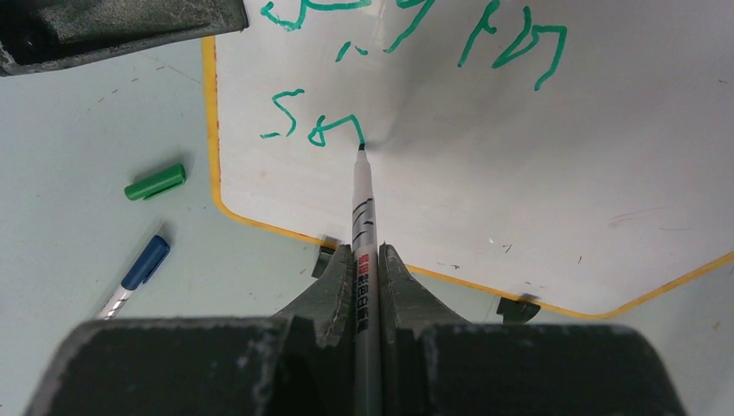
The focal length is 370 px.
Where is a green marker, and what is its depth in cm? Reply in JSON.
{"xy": [169, 178], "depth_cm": 25.8}
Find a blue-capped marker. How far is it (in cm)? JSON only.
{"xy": [157, 250], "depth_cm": 26.0}
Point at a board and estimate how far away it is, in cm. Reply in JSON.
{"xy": [538, 112], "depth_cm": 15.9}
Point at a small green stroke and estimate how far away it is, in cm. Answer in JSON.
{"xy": [319, 129], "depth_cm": 18.3}
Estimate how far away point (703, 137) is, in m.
0.156
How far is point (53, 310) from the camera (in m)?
0.262
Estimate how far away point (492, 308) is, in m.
0.299
